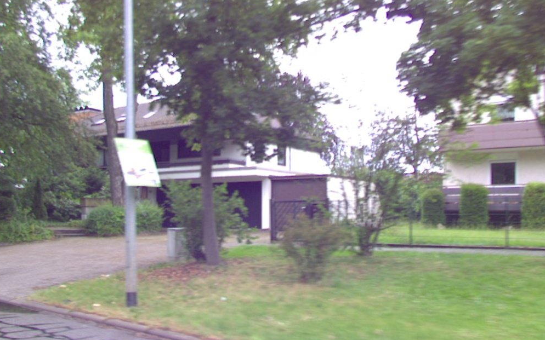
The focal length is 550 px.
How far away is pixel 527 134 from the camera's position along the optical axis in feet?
80.4

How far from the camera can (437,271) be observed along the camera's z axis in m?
10.2

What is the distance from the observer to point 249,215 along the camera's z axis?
1270cm

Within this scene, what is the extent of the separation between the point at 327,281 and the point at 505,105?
488 cm

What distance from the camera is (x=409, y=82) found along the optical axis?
11.2 metres

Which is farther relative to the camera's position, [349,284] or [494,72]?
[494,72]

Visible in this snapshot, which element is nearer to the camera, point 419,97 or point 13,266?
point 419,97

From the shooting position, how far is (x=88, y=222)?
2327 centimetres

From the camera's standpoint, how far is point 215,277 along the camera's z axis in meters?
10.6

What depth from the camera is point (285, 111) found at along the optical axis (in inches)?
479

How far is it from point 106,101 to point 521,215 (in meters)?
19.8

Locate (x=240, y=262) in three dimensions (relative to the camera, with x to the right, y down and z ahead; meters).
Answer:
(-0.71, 2.02, 12.14)

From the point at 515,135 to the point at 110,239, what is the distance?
59.1 feet

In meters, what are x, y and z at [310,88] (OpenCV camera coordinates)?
(0.77, -1.61, 11.38)

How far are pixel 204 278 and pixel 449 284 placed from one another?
461cm

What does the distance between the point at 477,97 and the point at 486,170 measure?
50.4ft

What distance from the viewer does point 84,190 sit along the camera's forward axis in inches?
1233

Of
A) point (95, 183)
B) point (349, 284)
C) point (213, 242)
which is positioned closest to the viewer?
point (349, 284)

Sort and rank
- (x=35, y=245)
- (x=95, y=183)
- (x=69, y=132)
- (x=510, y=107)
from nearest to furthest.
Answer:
1. (x=510, y=107)
2. (x=35, y=245)
3. (x=69, y=132)
4. (x=95, y=183)

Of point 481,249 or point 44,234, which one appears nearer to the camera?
point 481,249

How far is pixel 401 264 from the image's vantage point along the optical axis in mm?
11251

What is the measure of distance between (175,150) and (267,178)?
1330cm

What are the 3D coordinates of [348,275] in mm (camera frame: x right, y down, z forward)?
(1426, 1936, 10283)
